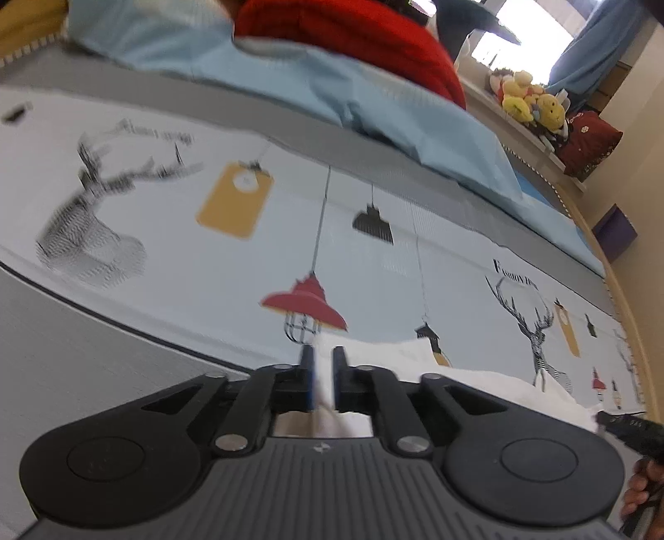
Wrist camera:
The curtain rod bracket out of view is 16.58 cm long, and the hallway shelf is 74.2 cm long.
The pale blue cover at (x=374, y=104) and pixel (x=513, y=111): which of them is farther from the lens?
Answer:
pixel (x=513, y=111)
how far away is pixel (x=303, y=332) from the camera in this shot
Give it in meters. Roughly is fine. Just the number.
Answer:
0.26
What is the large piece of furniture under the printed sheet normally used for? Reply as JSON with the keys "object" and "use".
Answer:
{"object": "bed", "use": "sleeping or resting on"}
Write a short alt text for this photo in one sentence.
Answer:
A black gripper reaches over a bed with a sheet printed with deer and hanging lamps, near a sunny window.
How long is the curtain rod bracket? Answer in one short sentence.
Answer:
The curtain rod bracket is 16.58 cm long.
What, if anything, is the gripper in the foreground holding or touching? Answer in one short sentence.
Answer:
It appears to be gripping a piece of white cloth.
